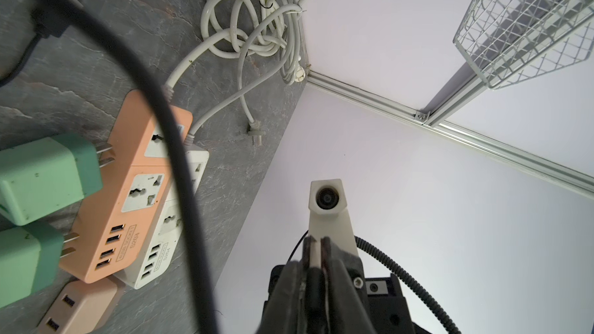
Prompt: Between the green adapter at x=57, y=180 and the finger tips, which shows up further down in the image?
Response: In the image, the finger tips appear further down.

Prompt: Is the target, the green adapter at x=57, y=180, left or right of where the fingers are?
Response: Easy: left.

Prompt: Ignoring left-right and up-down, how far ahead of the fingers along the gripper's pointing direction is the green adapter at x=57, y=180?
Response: Approximately 2 inches.

